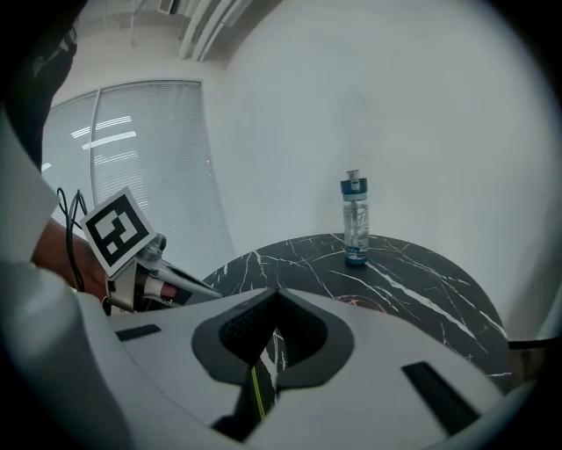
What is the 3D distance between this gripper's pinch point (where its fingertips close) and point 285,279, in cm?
28.0

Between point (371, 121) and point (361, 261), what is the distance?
1.919 feet

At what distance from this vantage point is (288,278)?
1.199ft

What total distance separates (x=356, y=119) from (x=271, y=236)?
90.2 centimetres

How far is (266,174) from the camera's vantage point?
873mm

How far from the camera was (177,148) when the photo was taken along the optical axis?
3.110 feet

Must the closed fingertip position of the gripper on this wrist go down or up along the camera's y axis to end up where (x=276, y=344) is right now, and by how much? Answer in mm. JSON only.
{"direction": "down", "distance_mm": 157}

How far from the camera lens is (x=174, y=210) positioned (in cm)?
100.0

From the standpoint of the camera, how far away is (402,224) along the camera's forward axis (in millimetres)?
475

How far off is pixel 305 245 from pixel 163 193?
1.23 metres

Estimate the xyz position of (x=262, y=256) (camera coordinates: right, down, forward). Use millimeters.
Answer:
(-74, 132, 533)

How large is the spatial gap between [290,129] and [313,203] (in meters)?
0.46

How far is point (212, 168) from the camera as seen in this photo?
1205 millimetres

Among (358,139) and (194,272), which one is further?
(194,272)

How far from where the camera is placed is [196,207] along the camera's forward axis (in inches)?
44.59

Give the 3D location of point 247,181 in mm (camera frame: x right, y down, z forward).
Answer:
(-259, -335, 1001)

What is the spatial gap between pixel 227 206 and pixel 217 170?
14.96 inches

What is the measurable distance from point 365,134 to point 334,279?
614mm

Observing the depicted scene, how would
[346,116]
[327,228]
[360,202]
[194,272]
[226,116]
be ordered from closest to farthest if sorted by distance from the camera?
1. [360,202]
2. [346,116]
3. [327,228]
4. [226,116]
5. [194,272]

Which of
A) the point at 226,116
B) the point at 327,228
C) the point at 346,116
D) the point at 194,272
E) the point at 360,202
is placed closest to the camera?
the point at 360,202

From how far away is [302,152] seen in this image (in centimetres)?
68.5

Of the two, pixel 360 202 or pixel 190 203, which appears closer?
pixel 360 202

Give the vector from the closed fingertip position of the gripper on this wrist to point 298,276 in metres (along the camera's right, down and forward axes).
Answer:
(0.059, 0.098, 0.260)

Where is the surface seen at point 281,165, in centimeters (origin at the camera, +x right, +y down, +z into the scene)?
(0.8, -36.5, 78.8)

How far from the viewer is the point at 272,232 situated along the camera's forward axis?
1004mm

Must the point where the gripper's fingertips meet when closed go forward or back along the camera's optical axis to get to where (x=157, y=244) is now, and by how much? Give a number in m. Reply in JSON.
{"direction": "forward", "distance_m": 0.030}

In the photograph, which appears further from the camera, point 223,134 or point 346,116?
point 223,134
